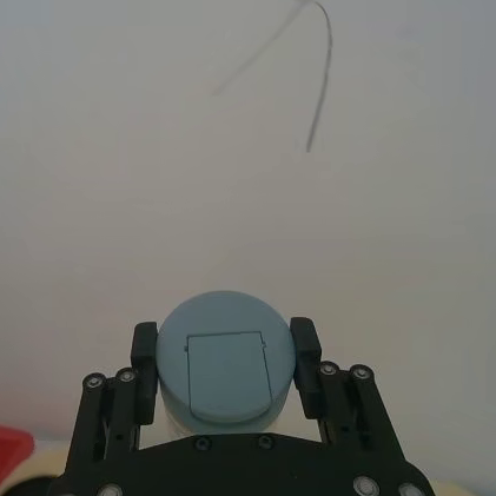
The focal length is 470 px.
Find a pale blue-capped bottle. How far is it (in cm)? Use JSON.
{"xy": [219, 357], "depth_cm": 14.8}
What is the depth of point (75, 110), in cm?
38.4
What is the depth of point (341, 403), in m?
0.135
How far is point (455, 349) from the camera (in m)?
0.397
